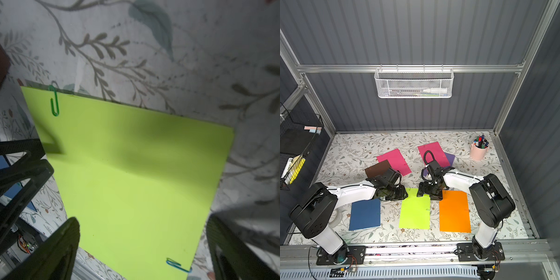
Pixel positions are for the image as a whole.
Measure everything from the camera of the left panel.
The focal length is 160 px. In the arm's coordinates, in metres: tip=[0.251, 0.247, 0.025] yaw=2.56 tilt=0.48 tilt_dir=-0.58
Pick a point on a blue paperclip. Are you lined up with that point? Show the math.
Blue paperclip: pixel (178, 265)
Where the gripper would land: (158, 203)
Error right in the image ≈ 0.020 m
Error up in the image ≈ -0.058 m
Image right, in the arm's axes = (cos(yaw), sin(yaw)) = (cos(2.56), sin(2.56)) = (-0.836, 0.549)
Image up, in the arm's axes = (-sin(yaw), cos(yaw)) = (-0.549, -0.836)
Move = error right × image right + error up × image up = 0.020 × (-0.836, 0.549) + (-0.058) × (-0.549, -0.836) = (0.015, 0.059) m
Goal = tip + move = (0.251, 0.247) + (0.015, 0.059) = (0.266, 0.306) m
Length of the move = √(0.015² + 0.059²) = 0.061 m
Lined up (within 0.02 m)? 0.061 ≥ 0.02, so no
